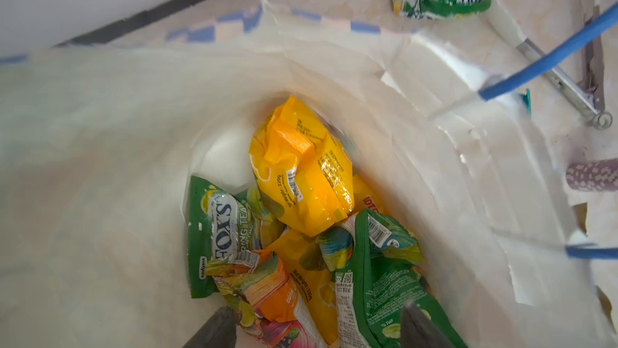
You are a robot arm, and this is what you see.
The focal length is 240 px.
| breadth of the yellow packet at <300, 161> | 124 millimetres |
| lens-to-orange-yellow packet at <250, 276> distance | 241 millimetres |
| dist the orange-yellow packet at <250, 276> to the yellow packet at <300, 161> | 120 millimetres |
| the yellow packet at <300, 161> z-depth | 250 millimetres |
